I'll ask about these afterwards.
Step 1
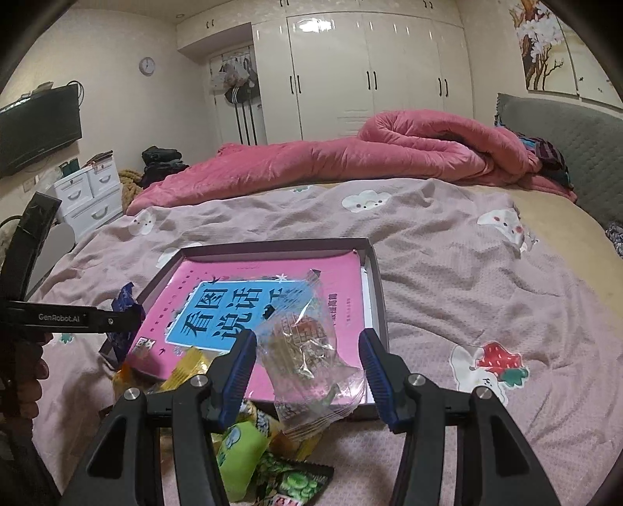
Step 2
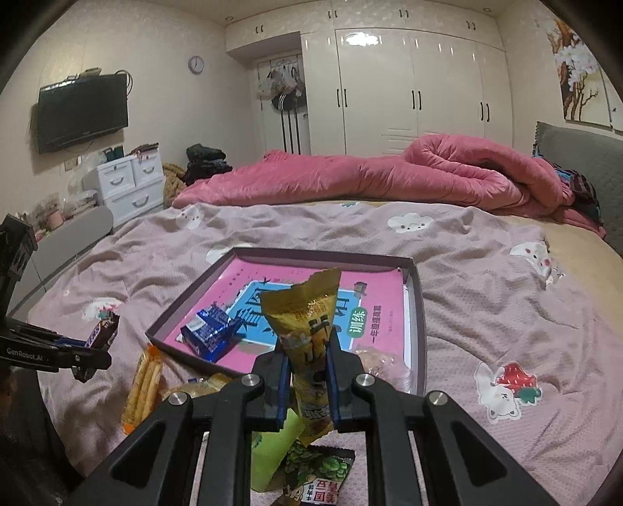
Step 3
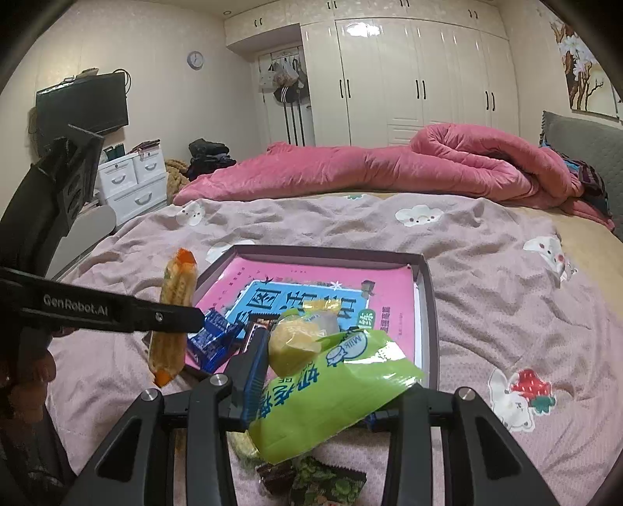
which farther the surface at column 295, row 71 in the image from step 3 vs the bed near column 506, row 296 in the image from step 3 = The surface at column 295, row 71 in the image from step 3
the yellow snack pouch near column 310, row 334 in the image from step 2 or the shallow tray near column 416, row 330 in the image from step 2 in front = The yellow snack pouch
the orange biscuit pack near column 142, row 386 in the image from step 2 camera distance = 16.6 cm
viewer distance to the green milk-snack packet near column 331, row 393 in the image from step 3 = 7.7 cm
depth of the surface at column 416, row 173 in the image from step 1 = 63.5 cm
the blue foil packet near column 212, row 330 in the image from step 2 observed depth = 24.8 cm
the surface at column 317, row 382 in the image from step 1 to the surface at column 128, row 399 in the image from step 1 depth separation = 4.7 cm
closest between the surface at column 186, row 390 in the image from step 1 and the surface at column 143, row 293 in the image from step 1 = The surface at column 186, row 390 in the image from step 1
